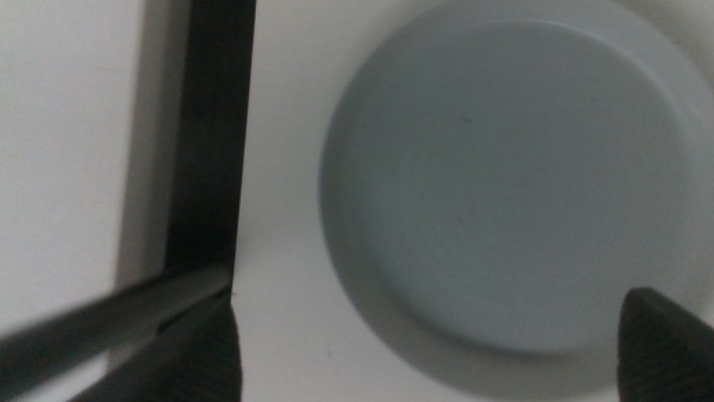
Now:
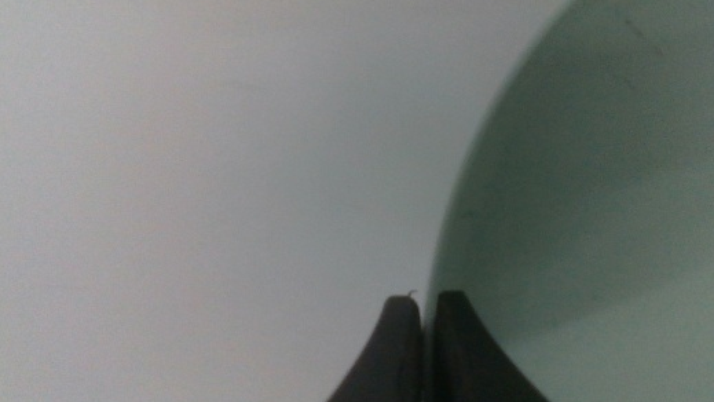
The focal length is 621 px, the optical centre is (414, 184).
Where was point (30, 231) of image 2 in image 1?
out of view
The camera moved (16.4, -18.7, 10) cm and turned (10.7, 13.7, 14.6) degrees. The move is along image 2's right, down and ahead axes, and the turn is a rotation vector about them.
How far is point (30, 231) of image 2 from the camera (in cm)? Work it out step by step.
In image 1: out of view, so can't triangulate
Depth ≈ 24.4 cm
